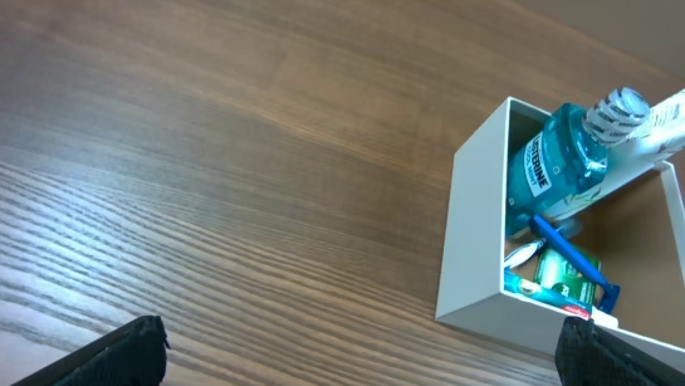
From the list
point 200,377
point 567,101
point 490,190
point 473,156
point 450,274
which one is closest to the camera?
point 200,377

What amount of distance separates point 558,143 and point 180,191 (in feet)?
1.030

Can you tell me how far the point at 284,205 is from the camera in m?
0.367

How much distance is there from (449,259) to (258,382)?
0.615 feet

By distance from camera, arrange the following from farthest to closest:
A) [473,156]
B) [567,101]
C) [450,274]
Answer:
[567,101] > [473,156] > [450,274]

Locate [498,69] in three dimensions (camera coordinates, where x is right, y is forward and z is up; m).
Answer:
(0.207, 0.530, 0.163)

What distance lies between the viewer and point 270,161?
38.3cm

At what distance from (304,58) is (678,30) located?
22.69 inches

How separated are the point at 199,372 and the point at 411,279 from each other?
0.609 feet

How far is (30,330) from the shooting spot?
0.923ft

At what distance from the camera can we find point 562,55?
584 millimetres

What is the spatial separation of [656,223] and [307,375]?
347mm

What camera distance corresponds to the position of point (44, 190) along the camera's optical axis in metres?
0.322

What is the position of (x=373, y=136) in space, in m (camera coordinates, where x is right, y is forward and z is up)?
(0.033, 0.427, 0.059)

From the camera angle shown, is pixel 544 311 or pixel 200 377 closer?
pixel 544 311

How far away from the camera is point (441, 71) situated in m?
0.499

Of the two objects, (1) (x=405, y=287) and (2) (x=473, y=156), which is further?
(2) (x=473, y=156)

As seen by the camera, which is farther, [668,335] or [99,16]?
[99,16]

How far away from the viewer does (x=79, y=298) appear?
0.972ft

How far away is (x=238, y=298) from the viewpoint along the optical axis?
1.058 ft

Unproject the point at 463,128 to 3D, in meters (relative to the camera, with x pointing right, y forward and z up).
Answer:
(0.140, 0.465, 0.074)

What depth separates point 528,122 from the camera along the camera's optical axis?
371mm

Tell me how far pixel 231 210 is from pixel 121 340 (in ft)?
0.905
